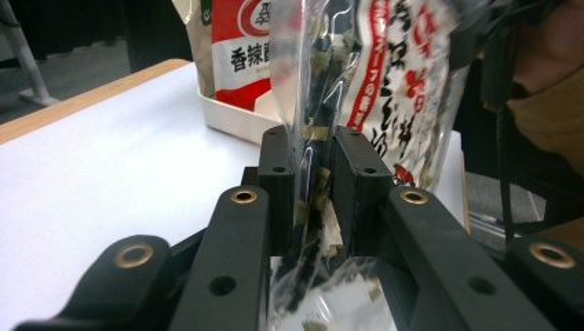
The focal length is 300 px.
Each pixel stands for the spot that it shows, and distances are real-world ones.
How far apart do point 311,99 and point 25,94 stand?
2.09 metres

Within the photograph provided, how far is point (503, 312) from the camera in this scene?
46mm

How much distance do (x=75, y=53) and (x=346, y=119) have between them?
2.71 metres

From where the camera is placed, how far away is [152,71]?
57.4cm

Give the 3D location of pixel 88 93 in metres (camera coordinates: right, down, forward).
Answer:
(-0.332, -0.118, 0.485)

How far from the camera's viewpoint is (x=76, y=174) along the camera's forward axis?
0.32m

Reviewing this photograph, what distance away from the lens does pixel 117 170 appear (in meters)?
0.33

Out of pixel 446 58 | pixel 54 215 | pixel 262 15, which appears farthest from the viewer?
pixel 262 15

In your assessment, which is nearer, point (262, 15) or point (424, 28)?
point (424, 28)

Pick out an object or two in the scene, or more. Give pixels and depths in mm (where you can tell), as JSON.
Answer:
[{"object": "white tray", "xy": [236, 120], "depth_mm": 379}, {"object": "film", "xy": [313, 171]}]

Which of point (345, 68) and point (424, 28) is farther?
point (424, 28)

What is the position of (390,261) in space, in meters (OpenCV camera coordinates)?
(0.026, 0.025, 0.077)

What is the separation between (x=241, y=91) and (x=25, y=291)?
0.931 ft

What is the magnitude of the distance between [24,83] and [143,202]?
2088 mm

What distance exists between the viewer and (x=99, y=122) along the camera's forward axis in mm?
395

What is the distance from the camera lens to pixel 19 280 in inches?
8.74

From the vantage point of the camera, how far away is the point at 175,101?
465mm

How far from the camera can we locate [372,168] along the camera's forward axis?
3.29 inches
